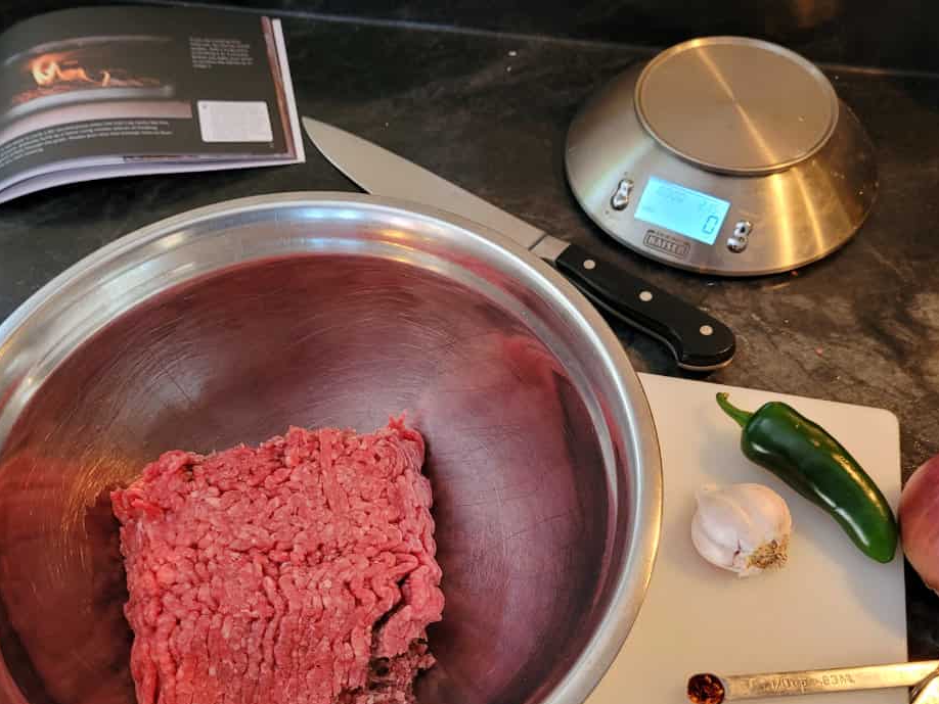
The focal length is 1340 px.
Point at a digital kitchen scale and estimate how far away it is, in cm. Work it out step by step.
Pixel: (722, 158)
Edge pixels: (568, 143), (875, 176)
Span in pixels = sqrt((875 - 568)**2 + (176 - 143)**2) = 309 px
True span ~ 19.5 cm
Depth = focal length * true span / span in pixels = 1340 * 19.5 / 309 = 84.6 cm
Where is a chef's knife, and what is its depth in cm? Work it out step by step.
Pixel: (574, 262)
Edge pixels: (305, 125), (732, 354)
Span in pixels = sqrt((732 - 305)**2 + (354 - 125)**2) = 485 px
True span ~ 29.9 cm
Depth = focal length * true span / span in pixels = 1340 * 29.9 / 485 = 82.6 cm
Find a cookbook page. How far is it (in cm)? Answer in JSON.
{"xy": [129, 94], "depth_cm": 90.8}
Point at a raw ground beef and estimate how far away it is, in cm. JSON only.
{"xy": [281, 587], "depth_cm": 68.8}
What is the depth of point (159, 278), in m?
0.687
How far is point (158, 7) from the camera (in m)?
0.969
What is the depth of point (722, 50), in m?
0.862
